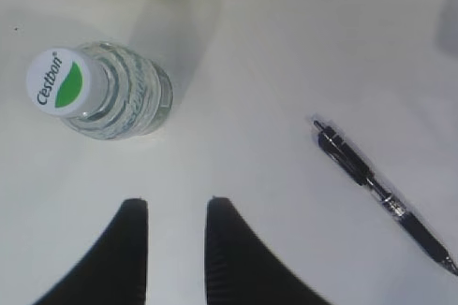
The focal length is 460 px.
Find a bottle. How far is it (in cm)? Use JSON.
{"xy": [109, 93], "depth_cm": 22.3}
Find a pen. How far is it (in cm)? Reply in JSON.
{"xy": [332, 142], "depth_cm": 34.8}
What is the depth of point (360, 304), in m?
0.351
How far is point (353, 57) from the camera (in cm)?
35.3
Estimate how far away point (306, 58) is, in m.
0.359
